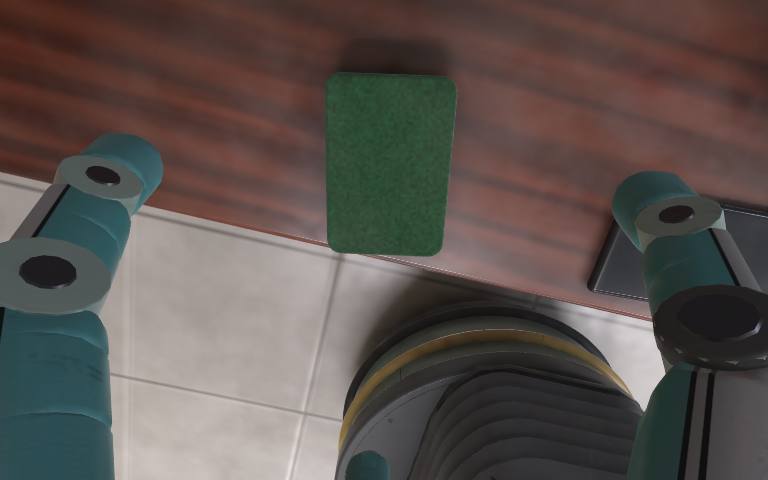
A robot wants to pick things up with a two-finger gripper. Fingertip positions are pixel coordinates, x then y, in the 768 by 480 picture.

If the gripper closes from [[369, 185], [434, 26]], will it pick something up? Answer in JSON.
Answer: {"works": false, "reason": "finger_hits_object"}

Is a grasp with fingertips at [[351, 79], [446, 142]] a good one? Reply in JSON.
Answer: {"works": false, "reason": "too_narrow"}

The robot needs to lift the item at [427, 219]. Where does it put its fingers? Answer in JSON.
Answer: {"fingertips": [[313, 162], [463, 165]]}

